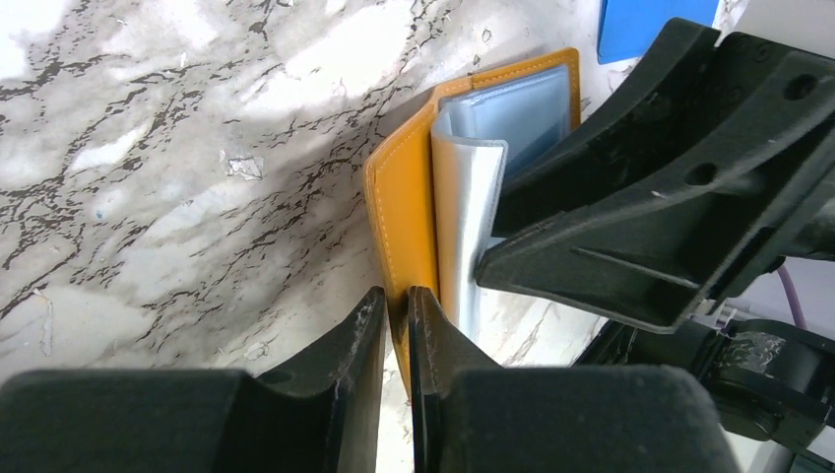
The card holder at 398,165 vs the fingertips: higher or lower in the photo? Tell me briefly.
In the photo, the card holder at 398,165 appears higher than the fingertips.
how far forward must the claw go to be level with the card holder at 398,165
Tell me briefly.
That'd be 21 mm.
